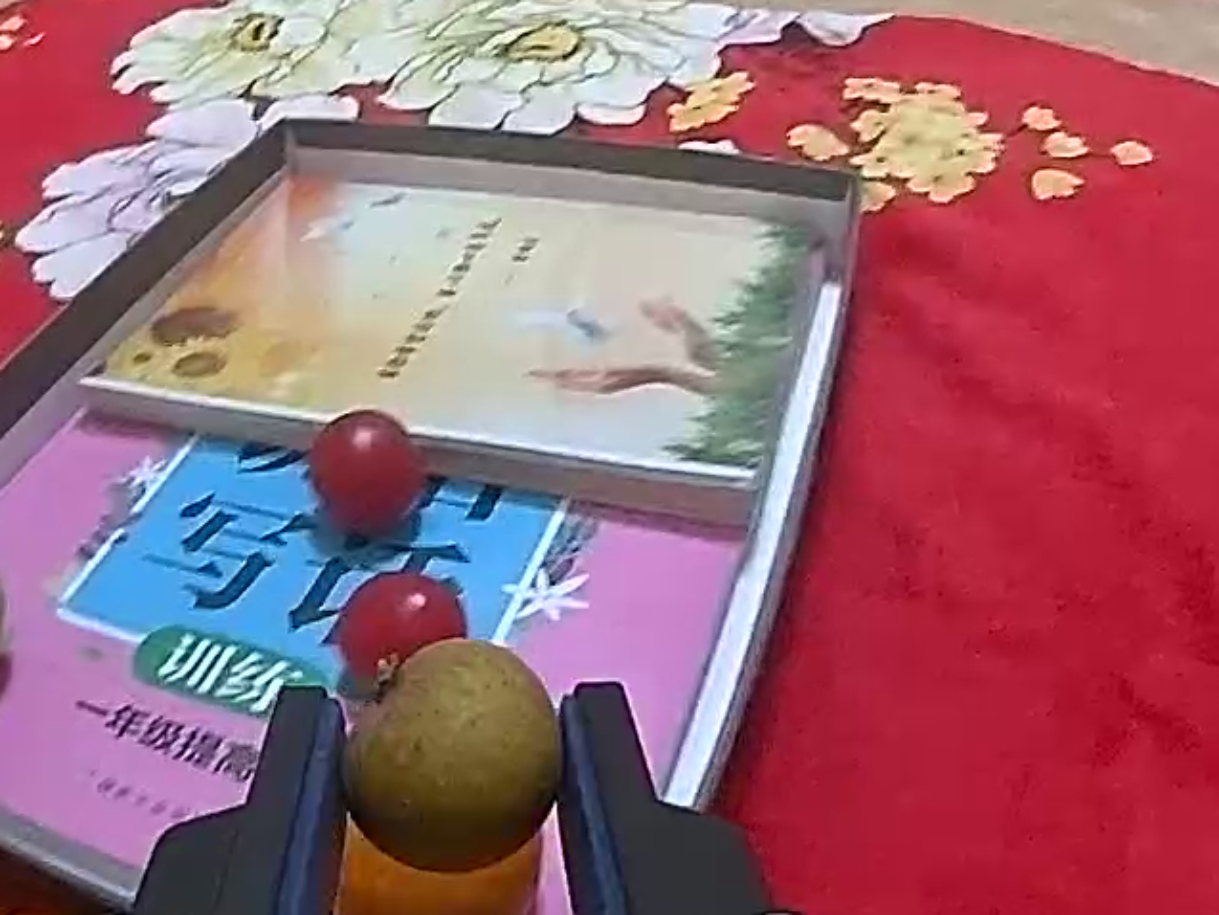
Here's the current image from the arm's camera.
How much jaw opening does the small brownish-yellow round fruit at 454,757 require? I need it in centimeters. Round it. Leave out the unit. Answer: 2
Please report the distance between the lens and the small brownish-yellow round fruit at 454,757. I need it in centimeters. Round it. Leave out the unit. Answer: 10
